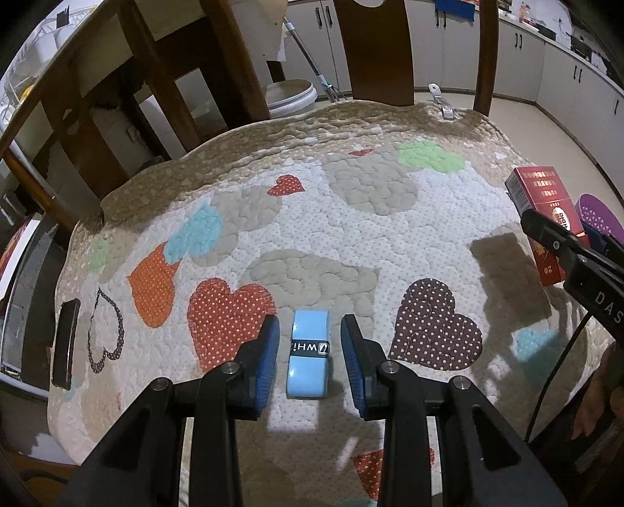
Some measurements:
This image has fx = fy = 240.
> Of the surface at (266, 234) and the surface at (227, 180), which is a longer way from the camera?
The surface at (227, 180).
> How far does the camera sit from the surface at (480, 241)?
0.182 m.
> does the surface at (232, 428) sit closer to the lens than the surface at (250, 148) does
Yes.
